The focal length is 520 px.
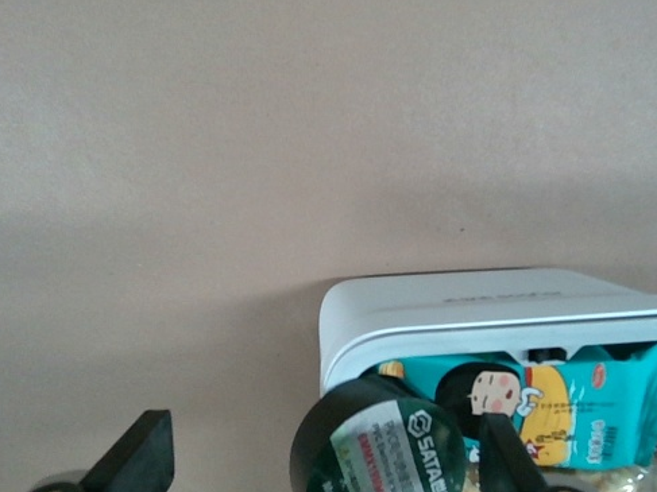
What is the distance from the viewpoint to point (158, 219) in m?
0.267

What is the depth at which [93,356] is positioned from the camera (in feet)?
0.902

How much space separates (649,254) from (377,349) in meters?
0.202

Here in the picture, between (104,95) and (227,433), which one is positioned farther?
(227,433)

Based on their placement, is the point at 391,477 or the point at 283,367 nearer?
the point at 391,477

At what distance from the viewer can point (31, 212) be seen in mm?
264

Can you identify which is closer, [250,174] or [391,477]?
[391,477]

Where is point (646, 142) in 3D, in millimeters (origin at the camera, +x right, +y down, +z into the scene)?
(172, -56, 271)

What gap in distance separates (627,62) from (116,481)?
0.294 meters

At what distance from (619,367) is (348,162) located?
15.4 centimetres

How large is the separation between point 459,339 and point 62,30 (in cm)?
23.2

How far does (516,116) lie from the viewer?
0.878 feet

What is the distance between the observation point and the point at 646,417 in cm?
18.7

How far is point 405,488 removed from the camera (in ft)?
0.481

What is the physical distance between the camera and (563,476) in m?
0.184

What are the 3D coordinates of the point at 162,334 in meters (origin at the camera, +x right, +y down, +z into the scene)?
(-0.085, 0.046, 0.275)

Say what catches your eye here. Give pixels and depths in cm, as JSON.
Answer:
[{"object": "pale label", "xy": [382, 465], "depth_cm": 14.5}]

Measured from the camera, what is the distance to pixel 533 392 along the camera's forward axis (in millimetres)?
181
